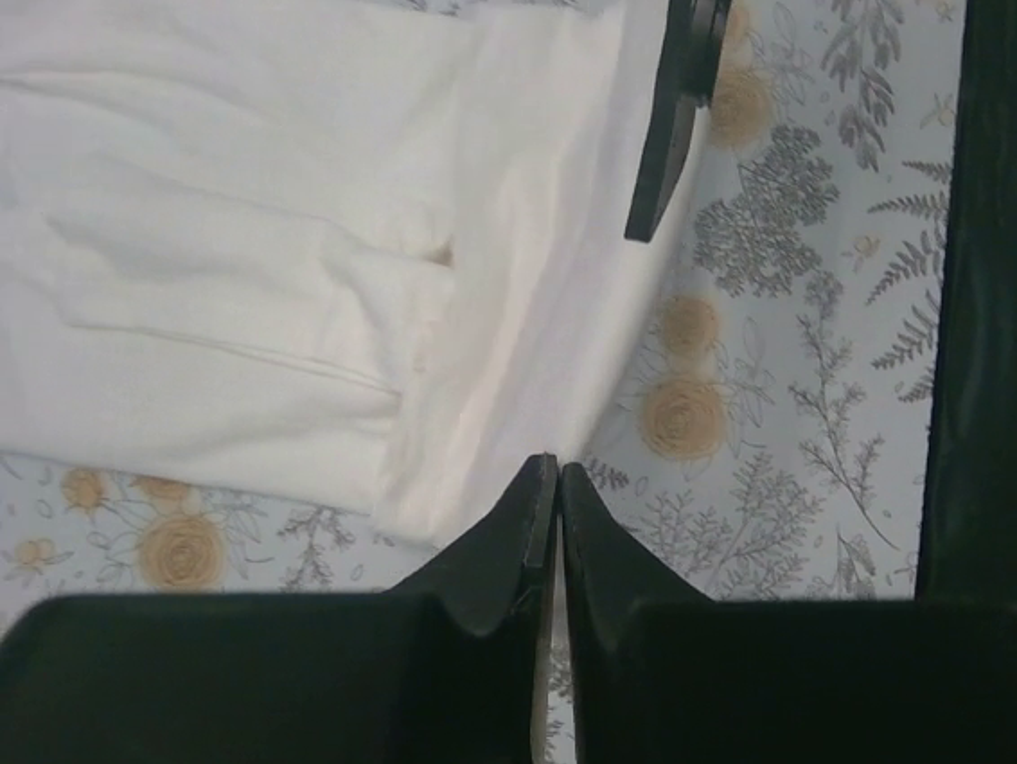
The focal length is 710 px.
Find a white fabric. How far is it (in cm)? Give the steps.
Position in the image: (317, 259)
Edges: (351, 2), (351, 507)
Span in the image = 507 - 2 = 505 px
Real span: about 23.7 cm
Distance = focal length * real span / span in the image = 710 * 23.7 / 505 = 33.3 cm
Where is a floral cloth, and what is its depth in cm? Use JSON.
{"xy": [760, 446], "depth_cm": 32.1}
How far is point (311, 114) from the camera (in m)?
0.328
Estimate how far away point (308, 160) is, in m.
0.327
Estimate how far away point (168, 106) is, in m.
0.328
